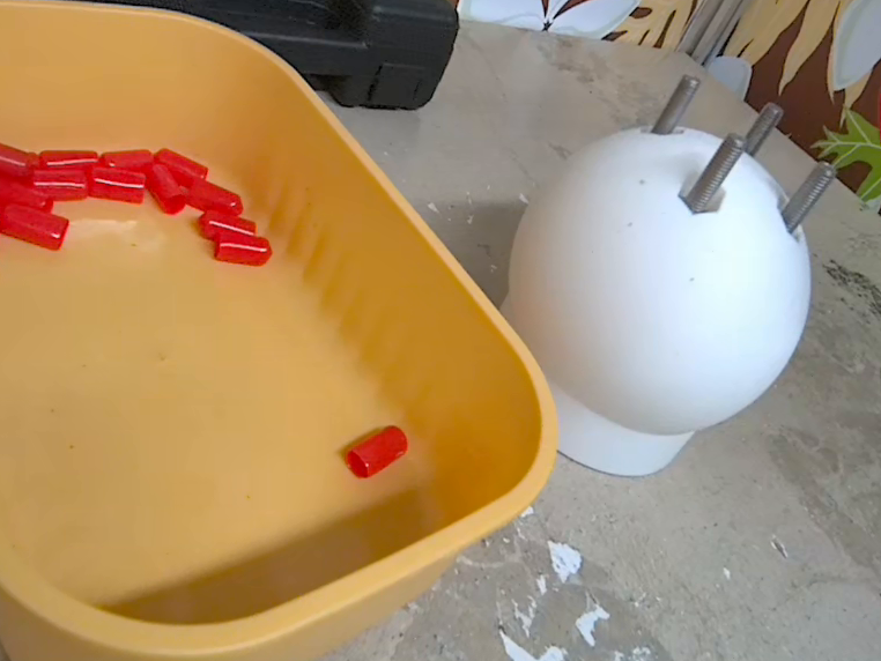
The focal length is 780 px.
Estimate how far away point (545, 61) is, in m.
0.657
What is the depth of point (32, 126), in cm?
31.0
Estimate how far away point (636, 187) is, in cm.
28.7
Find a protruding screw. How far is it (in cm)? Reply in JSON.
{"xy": [702, 197], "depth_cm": 27.3}
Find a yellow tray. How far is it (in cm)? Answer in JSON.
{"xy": [185, 549], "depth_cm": 23.0}
